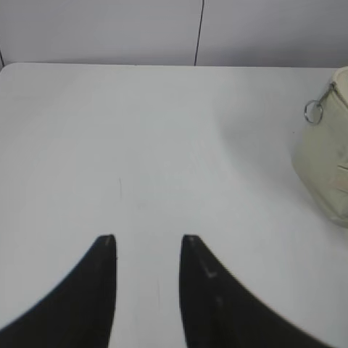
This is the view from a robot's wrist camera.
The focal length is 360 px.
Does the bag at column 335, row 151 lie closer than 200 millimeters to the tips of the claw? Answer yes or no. No.
